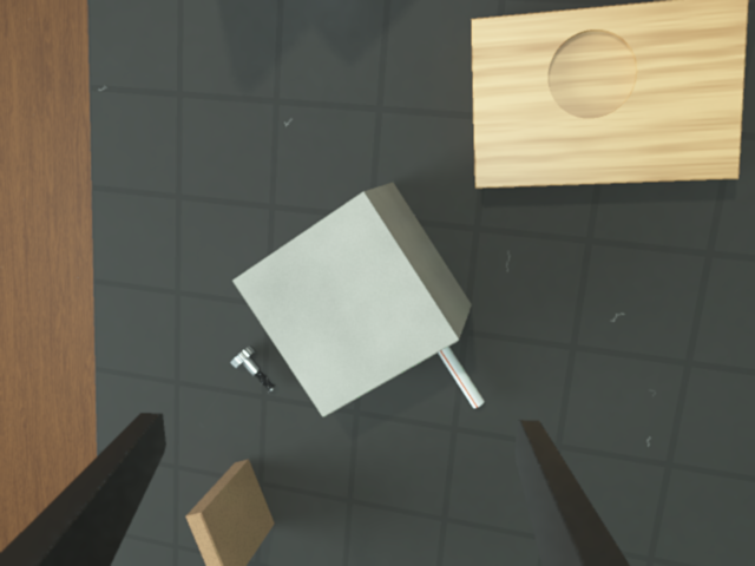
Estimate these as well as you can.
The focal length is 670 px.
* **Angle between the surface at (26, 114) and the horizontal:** 0°
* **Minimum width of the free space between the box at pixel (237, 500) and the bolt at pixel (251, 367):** 49 millimeters
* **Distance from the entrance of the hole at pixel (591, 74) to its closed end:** 5 millimeters
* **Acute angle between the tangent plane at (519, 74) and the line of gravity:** 90°
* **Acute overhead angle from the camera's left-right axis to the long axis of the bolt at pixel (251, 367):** 47°
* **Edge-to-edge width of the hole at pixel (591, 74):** 36 millimeters
